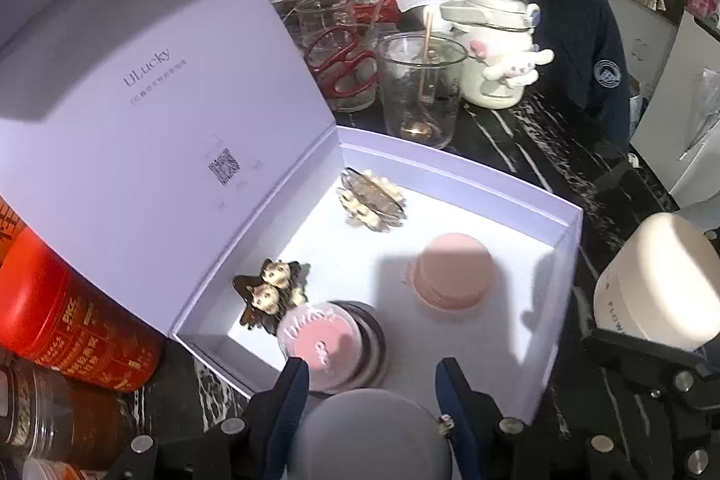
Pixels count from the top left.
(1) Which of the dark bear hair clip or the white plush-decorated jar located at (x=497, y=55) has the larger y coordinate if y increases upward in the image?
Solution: The white plush-decorated jar.
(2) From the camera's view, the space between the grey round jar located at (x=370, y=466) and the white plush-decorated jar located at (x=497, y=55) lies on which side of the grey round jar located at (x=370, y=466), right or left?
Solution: Right.
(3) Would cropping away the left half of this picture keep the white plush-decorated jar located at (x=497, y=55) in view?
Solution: Yes.
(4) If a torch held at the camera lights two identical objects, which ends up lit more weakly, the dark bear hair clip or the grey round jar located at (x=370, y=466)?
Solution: The dark bear hair clip.
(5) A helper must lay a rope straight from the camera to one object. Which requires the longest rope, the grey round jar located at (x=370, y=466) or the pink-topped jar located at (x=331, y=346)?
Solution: The pink-topped jar.
